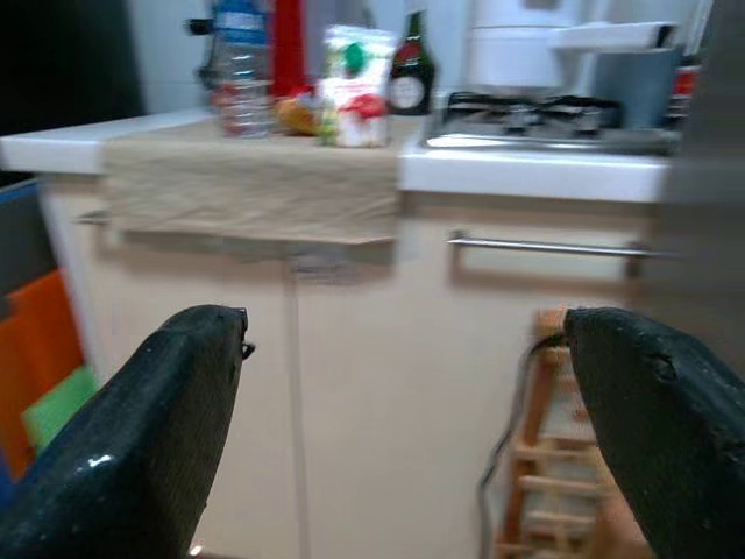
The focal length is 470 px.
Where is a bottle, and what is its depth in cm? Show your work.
Location: (241, 98)
Edges: (218, 69), (269, 67)
Size in pixels = √((269 - 218)² + (69 - 67)²) = 51 px
Real size ≈ 5.7 cm
Distance = focal length · real size / size in pixels = 470 · 5.7 / 51 = 52.5 cm
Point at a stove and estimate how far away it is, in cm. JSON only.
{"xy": [520, 134], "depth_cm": 51.5}
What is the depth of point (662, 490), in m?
0.069
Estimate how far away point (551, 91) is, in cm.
72.3
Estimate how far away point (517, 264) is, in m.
0.503
